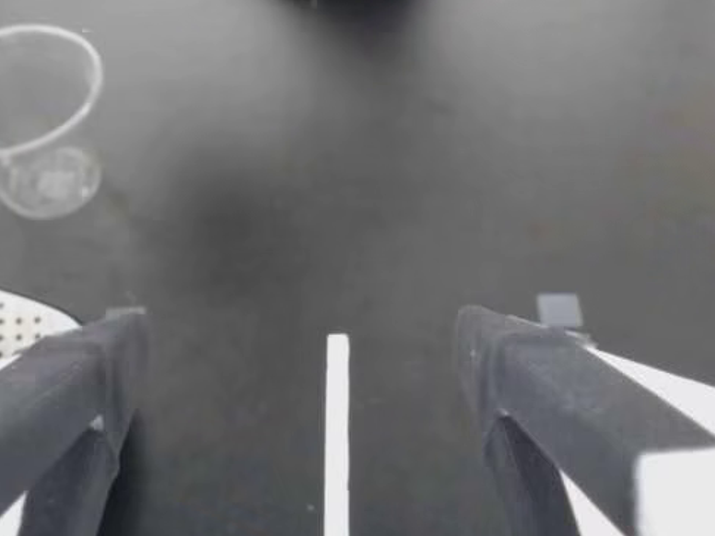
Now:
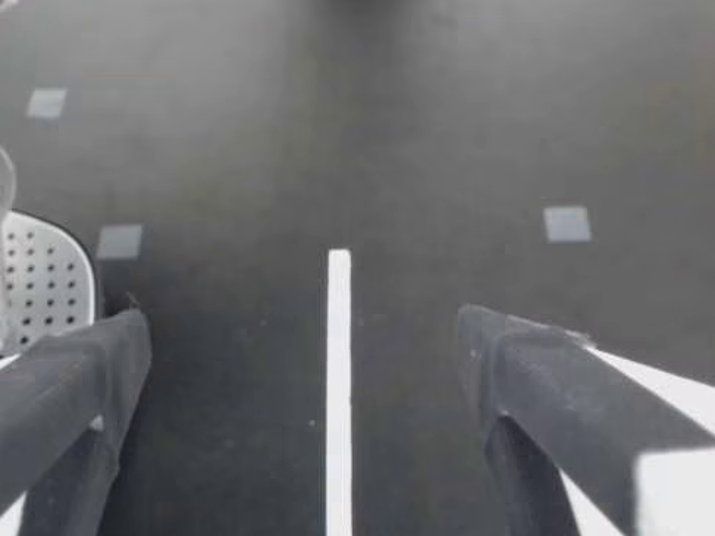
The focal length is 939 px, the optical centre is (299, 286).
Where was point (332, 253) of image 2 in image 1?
[331, 337]
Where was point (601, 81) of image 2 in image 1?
[590, 168]
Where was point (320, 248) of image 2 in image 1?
[320, 333]
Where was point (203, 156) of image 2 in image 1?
[205, 240]
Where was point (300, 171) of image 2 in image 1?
[299, 255]
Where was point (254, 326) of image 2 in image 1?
[254, 410]
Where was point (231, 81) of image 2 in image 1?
[232, 166]
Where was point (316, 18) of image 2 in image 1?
[315, 105]
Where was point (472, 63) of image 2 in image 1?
[465, 150]
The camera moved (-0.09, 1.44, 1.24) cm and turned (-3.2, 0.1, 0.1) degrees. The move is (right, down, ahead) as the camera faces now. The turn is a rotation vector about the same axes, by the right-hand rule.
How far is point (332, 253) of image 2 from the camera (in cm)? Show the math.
In image 1: (331, 337)
Lens distortion: small
Without the rotation = (331, 337) rotated by (3.2, -0.1, -0.1) degrees = (329, 284)
Shift in y = 284 − 253 = 31 px
Pixels from centre = 284 − 286 = -2 px
Depth = (focal length × move down − pixels from centre × move ahead) / shift = (939 × 1.44 − (-2) × 1.24) / 31 = (1352.16 − (-2.48)) / 31 = 1354.64 / 31 = 43.7 cm
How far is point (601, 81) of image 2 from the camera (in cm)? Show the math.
In image 1: (590, 168)
Lens distortion: small
Without the rotation = (590, 168) rotated by (3.2, -0.1, -0.1) degrees = (590, 114)
Shift in y = 114 − 81 = 33 px
Pixels from centre = 114 − 286 = -172 px
Depth = (focal length × move down − pixels from centre × move ahead) / shift = (939 × 1.44 − (-172) × 1.24) / 33 = (1352.16 − (-213.28)) / 33 = 1565.44 / 33 = 47.4 cm
